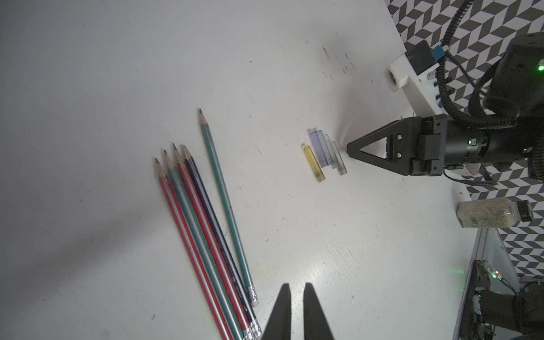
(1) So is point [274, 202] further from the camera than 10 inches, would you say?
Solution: nope
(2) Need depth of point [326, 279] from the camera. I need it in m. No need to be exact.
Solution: It's roughly 0.24 metres from the lens.
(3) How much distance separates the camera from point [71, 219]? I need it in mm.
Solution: 135 millimetres, roughly.
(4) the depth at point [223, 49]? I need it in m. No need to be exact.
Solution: Maybe 0.22 metres.
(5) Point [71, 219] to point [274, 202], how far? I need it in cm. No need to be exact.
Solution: About 16 centimetres apart.
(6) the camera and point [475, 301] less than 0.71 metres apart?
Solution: yep
